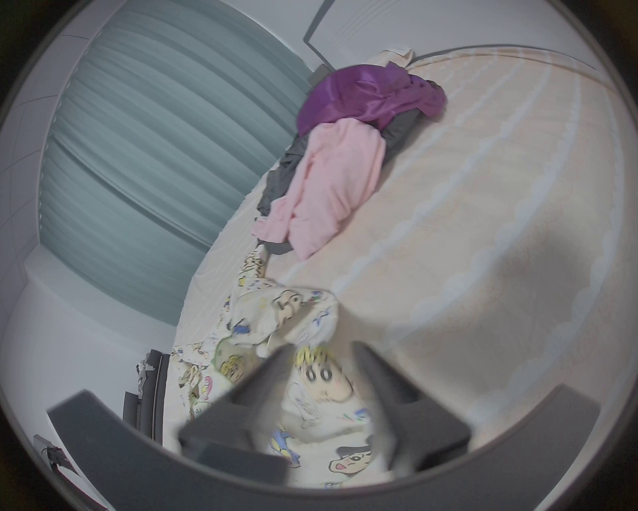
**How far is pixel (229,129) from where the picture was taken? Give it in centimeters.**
approximately 103.2 centimeters

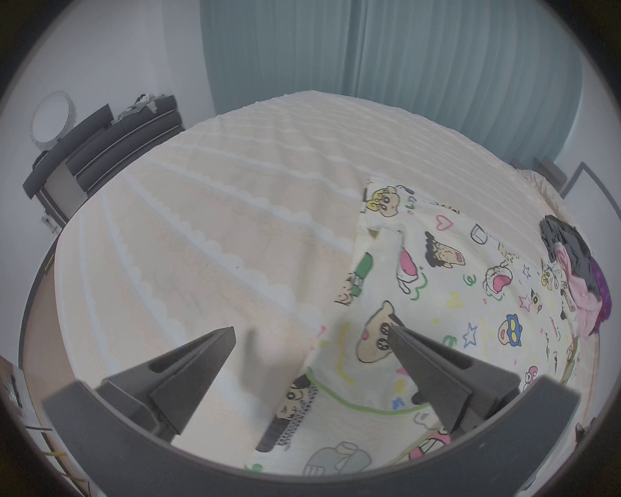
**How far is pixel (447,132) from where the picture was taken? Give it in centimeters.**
approximately 54.8 centimeters

